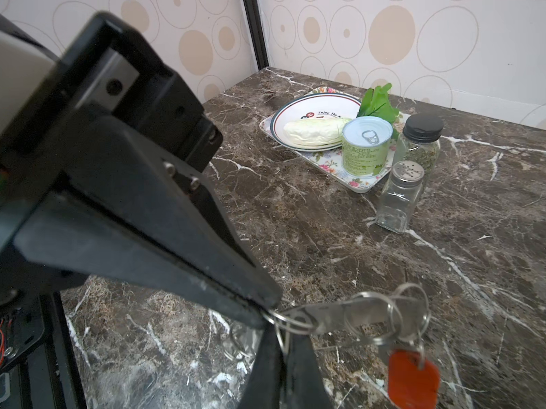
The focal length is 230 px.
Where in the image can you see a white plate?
(279, 120)

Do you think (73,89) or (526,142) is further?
(526,142)

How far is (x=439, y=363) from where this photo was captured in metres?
0.212

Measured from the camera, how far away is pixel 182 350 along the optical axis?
0.272 meters

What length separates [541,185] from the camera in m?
0.303

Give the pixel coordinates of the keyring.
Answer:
(383, 315)

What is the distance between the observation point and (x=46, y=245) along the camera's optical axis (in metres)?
0.073

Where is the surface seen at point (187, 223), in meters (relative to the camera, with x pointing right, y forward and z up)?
(-0.028, 0.078, -0.006)

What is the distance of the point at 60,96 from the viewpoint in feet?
0.268

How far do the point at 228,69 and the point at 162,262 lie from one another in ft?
2.671

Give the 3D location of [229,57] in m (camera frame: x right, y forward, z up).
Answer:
(-0.140, 0.744, 0.446)

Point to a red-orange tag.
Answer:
(414, 378)

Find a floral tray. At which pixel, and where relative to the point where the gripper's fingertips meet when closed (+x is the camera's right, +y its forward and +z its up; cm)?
(355,184), offset (13.1, 27.3, 8.0)

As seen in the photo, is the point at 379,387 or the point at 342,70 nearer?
the point at 379,387

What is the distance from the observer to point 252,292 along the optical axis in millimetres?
83

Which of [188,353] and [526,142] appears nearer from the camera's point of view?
[188,353]

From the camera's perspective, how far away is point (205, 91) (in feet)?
2.425

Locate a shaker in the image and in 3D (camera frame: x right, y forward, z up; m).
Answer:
(401, 198), at (0.152, 0.262, 0.007)

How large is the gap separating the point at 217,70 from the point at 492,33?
675 mm

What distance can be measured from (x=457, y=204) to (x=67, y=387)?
533mm

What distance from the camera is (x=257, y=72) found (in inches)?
29.71

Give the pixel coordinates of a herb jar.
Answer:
[419, 152]

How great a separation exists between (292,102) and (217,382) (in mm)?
500
